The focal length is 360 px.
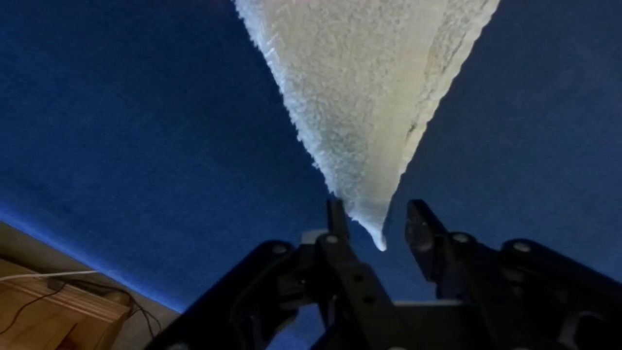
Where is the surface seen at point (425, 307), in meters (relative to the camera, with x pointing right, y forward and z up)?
(0.030, 0.095, -0.035)

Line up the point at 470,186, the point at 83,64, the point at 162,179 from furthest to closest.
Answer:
the point at 470,186
the point at 162,179
the point at 83,64

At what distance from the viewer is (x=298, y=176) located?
17.6cm

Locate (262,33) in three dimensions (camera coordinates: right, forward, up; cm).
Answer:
(-2.1, 14.6, 5.9)

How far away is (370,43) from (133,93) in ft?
0.343

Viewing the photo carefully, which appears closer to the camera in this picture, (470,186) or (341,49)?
(341,49)

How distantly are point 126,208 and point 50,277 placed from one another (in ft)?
3.897

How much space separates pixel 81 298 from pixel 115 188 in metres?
1.168

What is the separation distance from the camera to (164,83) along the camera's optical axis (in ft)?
0.507

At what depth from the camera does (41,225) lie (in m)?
0.170

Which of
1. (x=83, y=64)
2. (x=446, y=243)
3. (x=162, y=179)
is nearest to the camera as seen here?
(x=446, y=243)

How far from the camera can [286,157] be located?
0.172 metres

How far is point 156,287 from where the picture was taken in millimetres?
188

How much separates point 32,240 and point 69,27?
1.211 meters

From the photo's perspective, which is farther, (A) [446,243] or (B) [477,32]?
(B) [477,32]

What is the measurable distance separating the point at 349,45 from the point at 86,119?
11.8 centimetres

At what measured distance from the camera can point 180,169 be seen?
0.168 meters

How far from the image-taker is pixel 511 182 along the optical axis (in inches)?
7.61

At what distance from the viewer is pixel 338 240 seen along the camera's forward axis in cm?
12.6

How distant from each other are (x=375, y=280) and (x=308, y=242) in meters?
0.048

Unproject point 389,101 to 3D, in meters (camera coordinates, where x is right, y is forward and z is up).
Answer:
(0.034, 0.160, 0.034)

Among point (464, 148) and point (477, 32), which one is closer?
point (477, 32)

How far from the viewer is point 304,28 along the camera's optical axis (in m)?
0.146
